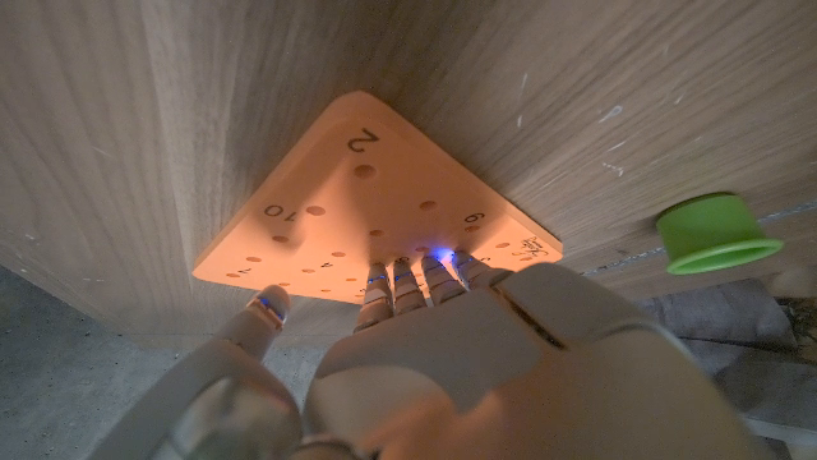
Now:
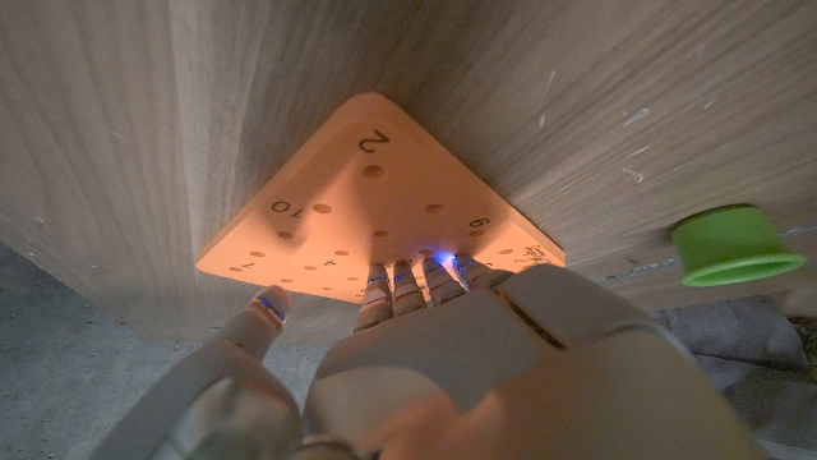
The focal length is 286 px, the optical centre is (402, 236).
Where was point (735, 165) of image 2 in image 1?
[711, 155]
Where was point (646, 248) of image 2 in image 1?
[633, 238]
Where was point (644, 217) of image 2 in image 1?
[627, 209]
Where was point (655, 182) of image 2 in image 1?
[635, 174]
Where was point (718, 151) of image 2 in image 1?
[693, 143]
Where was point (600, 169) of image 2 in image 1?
[581, 164]
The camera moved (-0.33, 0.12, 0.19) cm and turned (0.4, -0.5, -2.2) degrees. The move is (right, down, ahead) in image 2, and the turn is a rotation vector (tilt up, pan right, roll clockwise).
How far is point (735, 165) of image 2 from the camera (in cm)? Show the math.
In image 1: (711, 155)
Lens distortion: small
Corrected for the turn = (711, 155) rotated by (-0.4, 0.5, 2.2) degrees = (719, 168)
Shift in x = 719 - 735 = -16 px
Pixels from centre = 719 - 402 = 317 px
Depth = (focal length * move right - pixels from centre * move ahead) / shift = (286 * (-0.33) - 317 * 0.19) / (-16) = (-94.38 - 60.23) / (-16) = -154.61 / (-16) = 9.7 cm
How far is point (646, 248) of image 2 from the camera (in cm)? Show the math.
In image 1: (633, 238)
Lens distortion: small
Corrected for the turn = (633, 238) rotated by (-0.4, 0.5, 2.2) degrees = (637, 249)
Shift in x = 637 - 646 = -9 px, too small to triangulate
Estimated depth ~ 14.6 cm
